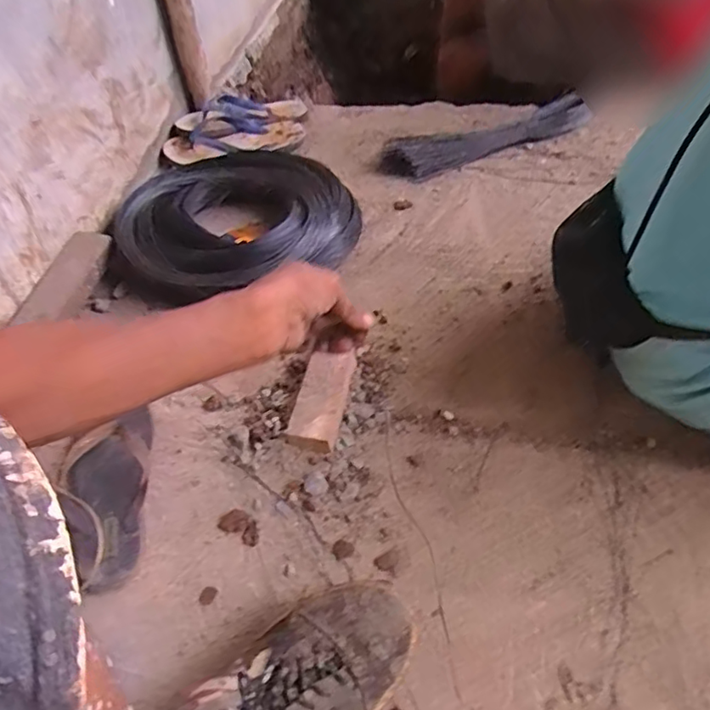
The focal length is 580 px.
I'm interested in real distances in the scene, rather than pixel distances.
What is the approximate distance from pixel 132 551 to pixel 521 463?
17.03 inches

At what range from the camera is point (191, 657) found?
0.551 m

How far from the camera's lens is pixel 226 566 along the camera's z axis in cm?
60.5

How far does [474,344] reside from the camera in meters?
0.773

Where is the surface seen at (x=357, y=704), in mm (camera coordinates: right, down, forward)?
(2, 282, 467)

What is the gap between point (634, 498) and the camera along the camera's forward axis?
62.3cm

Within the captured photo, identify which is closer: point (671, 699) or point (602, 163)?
point (671, 699)

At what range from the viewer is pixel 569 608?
1.833ft

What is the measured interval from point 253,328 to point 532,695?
412 millimetres

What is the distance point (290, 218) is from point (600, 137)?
596mm

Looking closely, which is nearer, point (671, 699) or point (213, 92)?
point (671, 699)

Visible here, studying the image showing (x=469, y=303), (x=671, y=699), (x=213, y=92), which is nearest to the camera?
(x=671, y=699)

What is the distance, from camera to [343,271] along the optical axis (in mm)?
856

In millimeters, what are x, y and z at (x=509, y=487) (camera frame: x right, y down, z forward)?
(172, 147, 644)

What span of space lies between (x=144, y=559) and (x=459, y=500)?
0.344 metres

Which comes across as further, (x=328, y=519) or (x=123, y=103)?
(x=123, y=103)

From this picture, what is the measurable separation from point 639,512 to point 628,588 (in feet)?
0.274

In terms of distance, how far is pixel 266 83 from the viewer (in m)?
1.456

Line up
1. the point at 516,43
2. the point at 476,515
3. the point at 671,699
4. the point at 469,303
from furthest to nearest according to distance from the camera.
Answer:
the point at 516,43, the point at 469,303, the point at 476,515, the point at 671,699

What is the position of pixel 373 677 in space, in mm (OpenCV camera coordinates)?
(15, 265, 475)

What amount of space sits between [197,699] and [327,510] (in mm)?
224

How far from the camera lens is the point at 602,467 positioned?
25.50 inches

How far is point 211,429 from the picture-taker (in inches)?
27.87
